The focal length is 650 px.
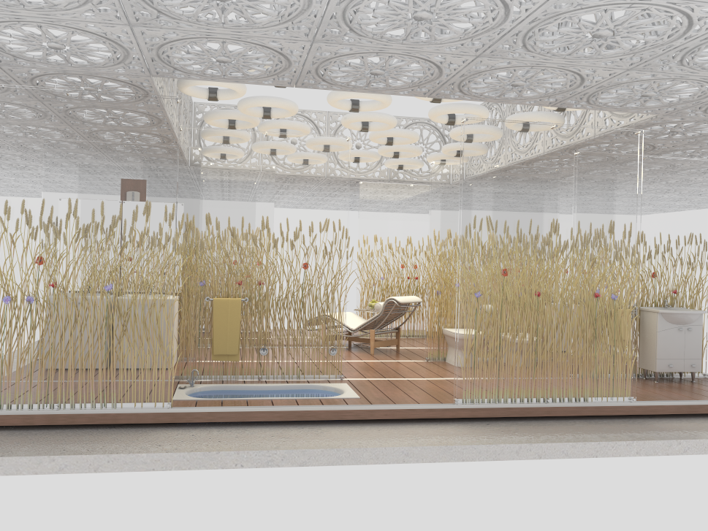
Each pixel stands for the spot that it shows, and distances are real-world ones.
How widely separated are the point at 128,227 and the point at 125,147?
26.0 inches

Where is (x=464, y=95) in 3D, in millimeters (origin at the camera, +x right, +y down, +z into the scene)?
(990, -1528, 5816)

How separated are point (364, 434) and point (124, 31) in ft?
11.7

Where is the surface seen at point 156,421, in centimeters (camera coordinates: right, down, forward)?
(-165, 130, 539)

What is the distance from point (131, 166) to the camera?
5.31 metres

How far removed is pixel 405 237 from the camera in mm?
10940

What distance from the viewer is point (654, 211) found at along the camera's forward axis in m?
7.63

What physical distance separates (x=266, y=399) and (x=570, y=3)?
4.01m

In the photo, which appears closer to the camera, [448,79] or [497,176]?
[448,79]

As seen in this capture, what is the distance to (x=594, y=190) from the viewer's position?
6113 mm

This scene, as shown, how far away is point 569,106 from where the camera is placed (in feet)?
20.1

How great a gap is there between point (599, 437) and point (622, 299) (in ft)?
4.52

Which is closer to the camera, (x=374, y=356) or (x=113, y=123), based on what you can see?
(x=113, y=123)

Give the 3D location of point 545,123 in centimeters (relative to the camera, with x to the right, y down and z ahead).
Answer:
(177, -131, 601)

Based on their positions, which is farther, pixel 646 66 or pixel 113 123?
pixel 113 123

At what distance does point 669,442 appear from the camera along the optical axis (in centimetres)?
553

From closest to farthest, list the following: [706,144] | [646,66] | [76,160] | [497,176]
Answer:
[646,66] → [76,160] → [497,176] → [706,144]

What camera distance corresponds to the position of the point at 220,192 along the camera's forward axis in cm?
667

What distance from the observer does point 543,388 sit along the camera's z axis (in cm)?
604

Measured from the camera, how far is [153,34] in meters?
4.42

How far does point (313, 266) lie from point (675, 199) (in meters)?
4.38

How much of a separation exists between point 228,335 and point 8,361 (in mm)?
2085

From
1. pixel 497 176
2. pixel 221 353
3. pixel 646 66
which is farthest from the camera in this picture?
pixel 221 353
